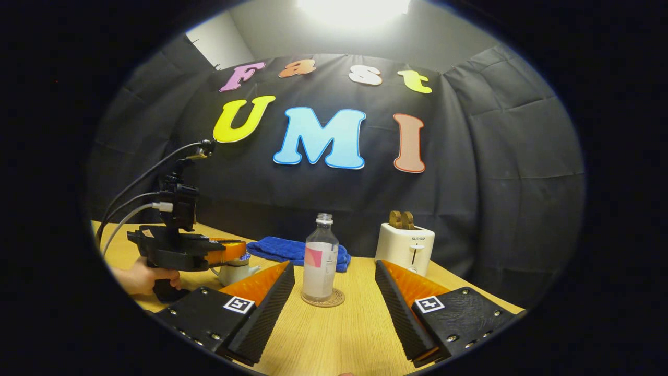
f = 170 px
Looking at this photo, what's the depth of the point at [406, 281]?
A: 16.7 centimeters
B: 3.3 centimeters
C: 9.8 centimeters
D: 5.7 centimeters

C: 9.8 centimeters

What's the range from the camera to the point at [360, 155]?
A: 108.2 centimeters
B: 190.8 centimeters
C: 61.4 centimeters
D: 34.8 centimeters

C: 61.4 centimeters

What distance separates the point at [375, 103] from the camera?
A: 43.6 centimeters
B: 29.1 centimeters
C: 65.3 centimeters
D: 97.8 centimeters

C: 65.3 centimeters

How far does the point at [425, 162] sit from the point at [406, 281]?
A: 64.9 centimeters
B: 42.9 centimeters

A: 64.9 centimeters

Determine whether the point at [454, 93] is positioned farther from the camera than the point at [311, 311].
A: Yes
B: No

A: Yes

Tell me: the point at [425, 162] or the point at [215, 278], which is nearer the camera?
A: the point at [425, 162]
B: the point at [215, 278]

B: the point at [215, 278]

